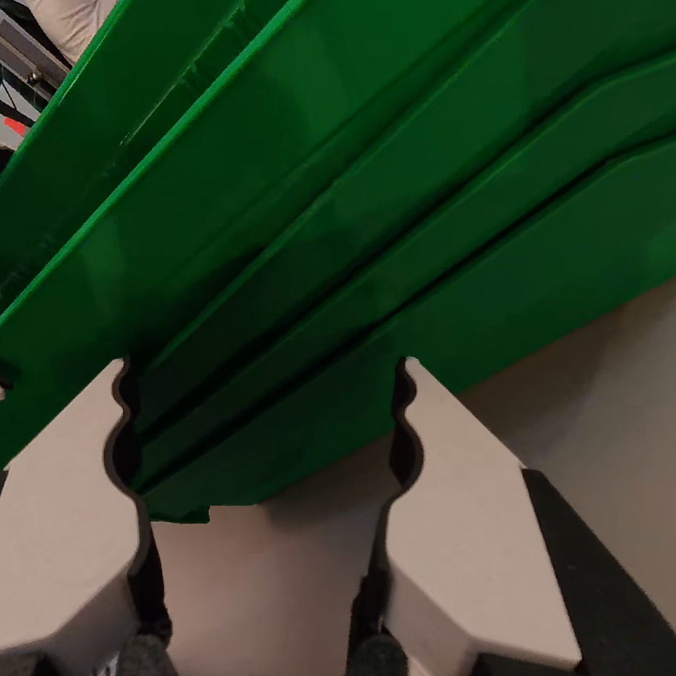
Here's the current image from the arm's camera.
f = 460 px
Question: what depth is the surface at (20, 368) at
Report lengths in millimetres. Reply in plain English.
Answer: That's 124 millimeters.

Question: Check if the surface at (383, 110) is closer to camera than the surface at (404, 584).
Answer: No

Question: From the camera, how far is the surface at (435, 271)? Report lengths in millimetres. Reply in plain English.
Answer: Its depth is about 146 millimeters.

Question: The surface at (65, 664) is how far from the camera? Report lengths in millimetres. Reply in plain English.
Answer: The camera is 51 millimeters from the surface at (65, 664).

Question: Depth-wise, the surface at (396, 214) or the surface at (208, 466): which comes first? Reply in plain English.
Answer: The nearer one is the surface at (396, 214).

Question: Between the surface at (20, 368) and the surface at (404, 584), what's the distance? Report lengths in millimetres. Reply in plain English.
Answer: Best guess: 123 millimeters.

